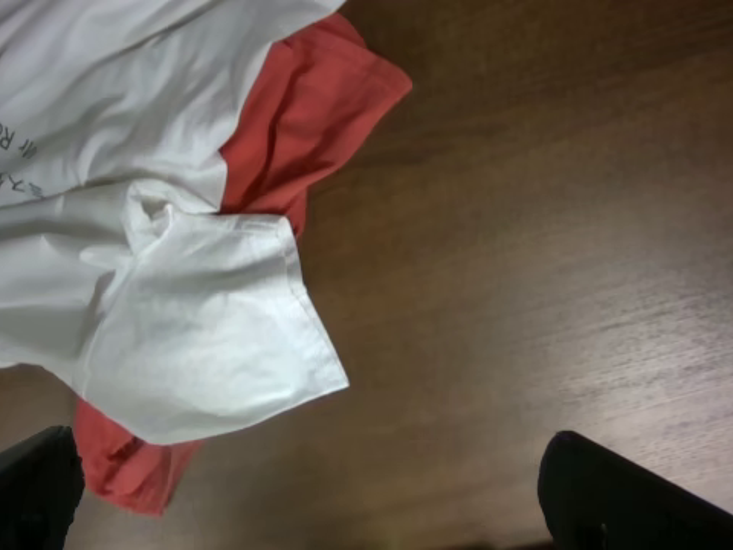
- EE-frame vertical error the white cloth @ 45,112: Up 0.029 metres.
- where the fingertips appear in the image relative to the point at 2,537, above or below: Above.
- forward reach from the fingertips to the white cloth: 0.303 metres.
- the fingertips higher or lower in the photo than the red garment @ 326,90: Lower.
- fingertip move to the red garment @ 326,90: Right 0.008 metres, up 0.045 metres, forward 0.275 metres.
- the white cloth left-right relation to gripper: Left.
